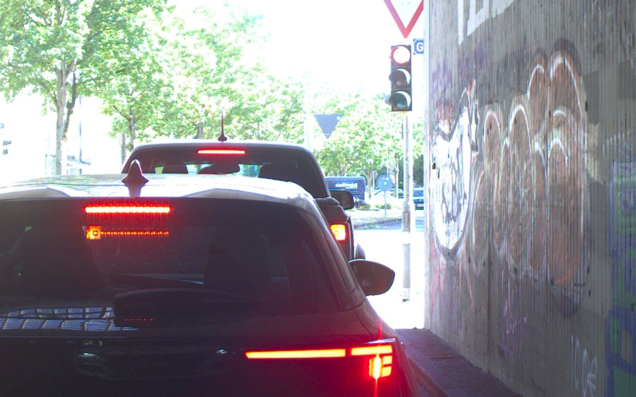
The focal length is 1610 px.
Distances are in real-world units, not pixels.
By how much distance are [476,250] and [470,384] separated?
5.92 feet

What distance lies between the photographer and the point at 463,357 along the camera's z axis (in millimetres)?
13394

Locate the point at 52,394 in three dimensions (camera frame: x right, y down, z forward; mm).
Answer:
(-716, 527, 4342)

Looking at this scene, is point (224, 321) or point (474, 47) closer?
point (224, 321)

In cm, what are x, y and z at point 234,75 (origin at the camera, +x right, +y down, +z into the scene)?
(-402, -589, 7716)

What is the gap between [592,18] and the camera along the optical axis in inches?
349

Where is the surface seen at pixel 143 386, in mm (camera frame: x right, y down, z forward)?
(-465, 499, 4280)

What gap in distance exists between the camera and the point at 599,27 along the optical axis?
855cm

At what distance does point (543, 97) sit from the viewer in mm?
10217

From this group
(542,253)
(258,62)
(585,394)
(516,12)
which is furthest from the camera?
(258,62)

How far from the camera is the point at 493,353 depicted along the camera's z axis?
1227cm

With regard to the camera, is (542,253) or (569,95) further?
(542,253)

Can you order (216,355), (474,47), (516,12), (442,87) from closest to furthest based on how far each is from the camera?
1. (216,355)
2. (516,12)
3. (474,47)
4. (442,87)

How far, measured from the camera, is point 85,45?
53425 millimetres

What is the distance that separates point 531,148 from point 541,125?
364mm

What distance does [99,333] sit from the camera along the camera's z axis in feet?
14.7

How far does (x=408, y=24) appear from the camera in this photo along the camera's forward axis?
1932cm

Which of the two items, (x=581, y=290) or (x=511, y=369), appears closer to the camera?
(x=581, y=290)

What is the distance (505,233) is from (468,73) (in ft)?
7.66

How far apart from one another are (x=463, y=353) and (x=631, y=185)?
592 centimetres

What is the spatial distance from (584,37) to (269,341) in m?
5.09

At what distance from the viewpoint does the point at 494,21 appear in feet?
40.1

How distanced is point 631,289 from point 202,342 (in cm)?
409
